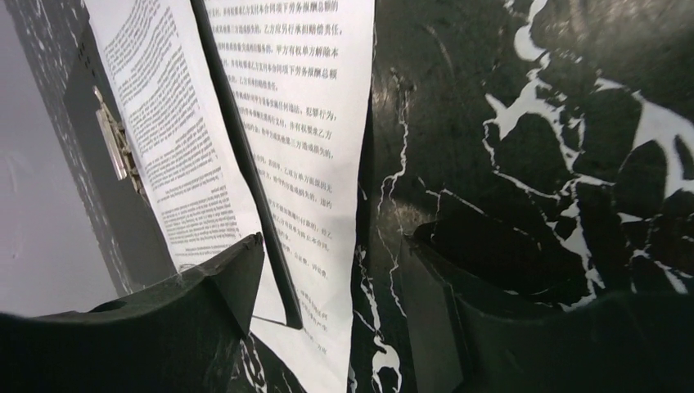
1. Is the metal clip sitting left or right of the fingertips?
left
2. find the forward offset of the metal clip from the fingertips along the tool axis
Use cm. Leave out the unit.
19.7
